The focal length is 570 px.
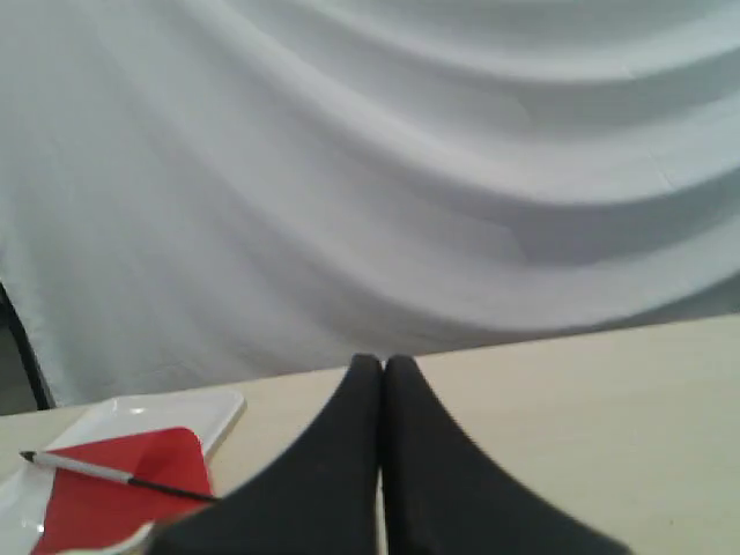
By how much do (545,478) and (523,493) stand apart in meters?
0.46

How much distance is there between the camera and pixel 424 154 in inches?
46.62

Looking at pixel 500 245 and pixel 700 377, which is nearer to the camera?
pixel 700 377

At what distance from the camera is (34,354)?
4.480 feet

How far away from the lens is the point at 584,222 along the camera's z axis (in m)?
1.23

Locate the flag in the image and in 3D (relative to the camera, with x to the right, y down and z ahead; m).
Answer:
(117, 487), at (-0.231, 0.216, 0.530)

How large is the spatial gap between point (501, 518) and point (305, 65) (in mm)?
1172

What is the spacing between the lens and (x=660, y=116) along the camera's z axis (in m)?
1.19

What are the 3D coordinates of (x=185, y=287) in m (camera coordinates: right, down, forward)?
(-0.411, 0.077, 1.284)

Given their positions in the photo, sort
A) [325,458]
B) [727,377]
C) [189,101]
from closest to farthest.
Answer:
[325,458] → [727,377] → [189,101]

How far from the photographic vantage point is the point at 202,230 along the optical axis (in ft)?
4.08

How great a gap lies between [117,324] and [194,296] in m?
0.21

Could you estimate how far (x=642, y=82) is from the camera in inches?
46.00

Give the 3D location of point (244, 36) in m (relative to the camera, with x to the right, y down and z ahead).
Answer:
(-0.244, -0.427, 1.128)

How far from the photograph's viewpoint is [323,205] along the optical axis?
122.1 cm

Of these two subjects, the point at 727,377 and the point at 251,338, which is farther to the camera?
the point at 251,338

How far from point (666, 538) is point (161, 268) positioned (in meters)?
1.11

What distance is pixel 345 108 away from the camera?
1.16 metres
